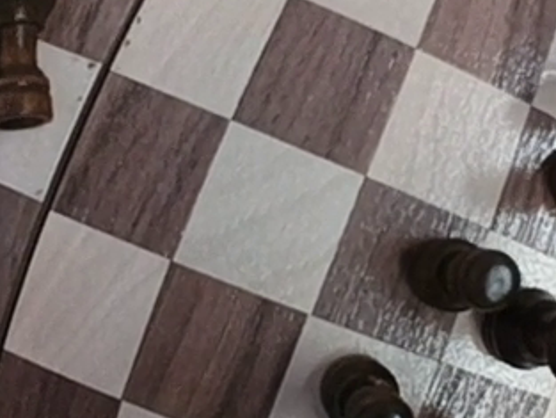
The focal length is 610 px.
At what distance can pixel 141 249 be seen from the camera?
0.394 feet

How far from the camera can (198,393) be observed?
119 mm

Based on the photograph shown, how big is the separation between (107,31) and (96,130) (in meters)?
0.02

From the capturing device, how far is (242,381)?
0.393 feet

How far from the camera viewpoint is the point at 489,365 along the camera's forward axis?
123mm

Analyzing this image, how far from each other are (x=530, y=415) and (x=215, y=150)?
9.1 centimetres

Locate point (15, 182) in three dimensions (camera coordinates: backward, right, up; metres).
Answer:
(-0.119, -0.055, 0.006)

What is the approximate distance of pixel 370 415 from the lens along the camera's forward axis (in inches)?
3.77

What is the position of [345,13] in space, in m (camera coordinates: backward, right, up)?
(-0.125, 0.014, 0.042)

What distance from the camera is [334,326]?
0.12 m

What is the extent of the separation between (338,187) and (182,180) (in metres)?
0.03

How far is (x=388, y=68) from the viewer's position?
0.411 ft

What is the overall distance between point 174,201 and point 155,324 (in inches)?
0.98

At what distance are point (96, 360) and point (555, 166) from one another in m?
0.11

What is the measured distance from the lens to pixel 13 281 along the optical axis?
0.388ft

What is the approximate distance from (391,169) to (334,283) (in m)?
0.03

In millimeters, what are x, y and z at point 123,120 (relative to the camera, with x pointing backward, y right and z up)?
(-121, -32, 18)

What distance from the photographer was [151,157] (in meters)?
0.12
